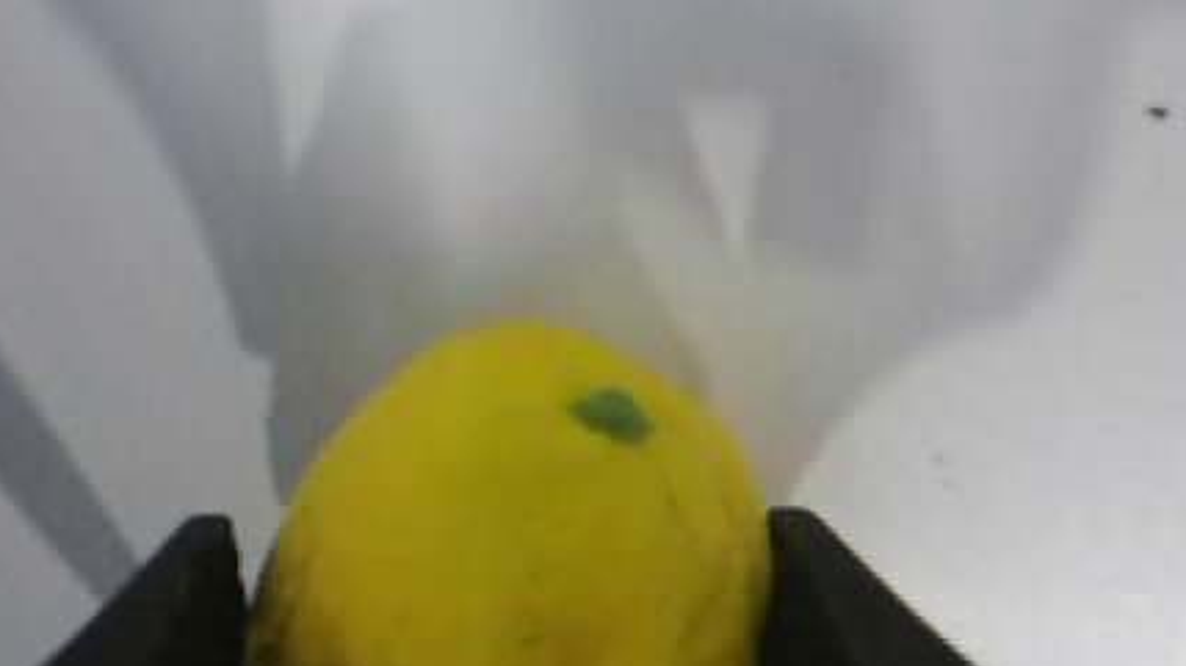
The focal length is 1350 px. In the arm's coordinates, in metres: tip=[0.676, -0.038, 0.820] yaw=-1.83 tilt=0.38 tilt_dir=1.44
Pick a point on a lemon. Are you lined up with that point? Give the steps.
Lemon: pixel (501, 653)
Where the gripper would land: (493, 606)
Error right in the image ≈ 0.005 m
Error up in the image ≈ 0.007 m, ignoring height (the point only appears below the landing spot because of the viewpoint)
Image right, in the arm's axes = (cos(yaw), sin(yaw)) = (cos(-1.83), sin(-1.83)) = (-0.256, -0.967)
Image up, in the arm's axes = (-sin(yaw), cos(yaw)) = (0.967, -0.256)
Move = error right × image right + error up × image up = 0.005 × (-0.256, -0.967) + 0.007 × (0.967, -0.256) = (0.005, -0.007) m
Goal = tip + move = (0.676, -0.038) + (0.005, -0.007) = (0.681, -0.045) m
Distance to move = √(0.005² + (-0.007)²) = 0.009 m
Lined up (within 0.02 m)? 0.009 < 0.02, so yes
